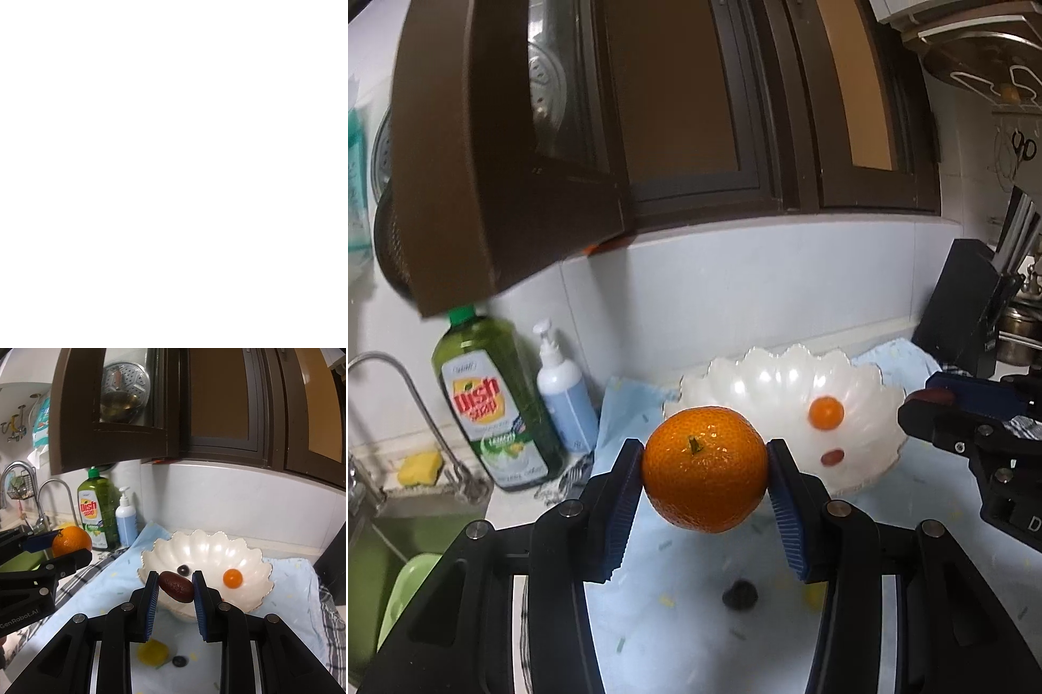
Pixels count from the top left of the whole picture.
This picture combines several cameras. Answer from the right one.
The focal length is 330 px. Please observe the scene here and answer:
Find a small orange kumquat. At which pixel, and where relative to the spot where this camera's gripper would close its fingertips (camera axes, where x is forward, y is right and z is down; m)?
(825, 412), offset (0.240, 0.155, 0.037)

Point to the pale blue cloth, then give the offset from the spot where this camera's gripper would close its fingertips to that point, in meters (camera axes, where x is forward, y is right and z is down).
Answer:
[934, 485], offset (0.134, 0.258, 0.106)

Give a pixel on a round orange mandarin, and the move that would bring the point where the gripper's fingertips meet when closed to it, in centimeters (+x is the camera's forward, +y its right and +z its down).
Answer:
(705,469), offset (-3.6, 0.0, -0.5)

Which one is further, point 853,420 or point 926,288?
point 926,288

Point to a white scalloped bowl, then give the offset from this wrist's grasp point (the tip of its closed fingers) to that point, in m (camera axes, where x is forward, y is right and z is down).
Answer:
(762, 374), offset (0.334, 0.092, -0.002)

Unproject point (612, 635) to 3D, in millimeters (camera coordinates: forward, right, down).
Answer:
(184, -70, 234)

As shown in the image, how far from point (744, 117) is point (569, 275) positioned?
412mm

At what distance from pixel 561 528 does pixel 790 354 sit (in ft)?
1.43

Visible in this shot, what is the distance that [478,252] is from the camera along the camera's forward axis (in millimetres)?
111

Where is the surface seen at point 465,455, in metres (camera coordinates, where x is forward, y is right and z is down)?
(0.412, -0.371, 0.169)

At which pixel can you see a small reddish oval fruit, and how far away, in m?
(832,457), 0.322 m

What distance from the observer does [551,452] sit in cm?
37.1

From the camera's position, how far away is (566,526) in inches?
2.50

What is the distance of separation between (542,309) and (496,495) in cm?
26.1

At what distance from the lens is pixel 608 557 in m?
0.06

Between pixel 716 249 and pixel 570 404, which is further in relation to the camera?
pixel 716 249

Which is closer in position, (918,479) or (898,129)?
(918,479)

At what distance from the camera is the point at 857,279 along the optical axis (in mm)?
487

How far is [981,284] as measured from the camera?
0.34 meters

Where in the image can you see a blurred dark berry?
(740, 593)

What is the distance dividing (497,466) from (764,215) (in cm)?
52.8

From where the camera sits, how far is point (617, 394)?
1.438 feet

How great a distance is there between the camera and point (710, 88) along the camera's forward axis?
0.45m
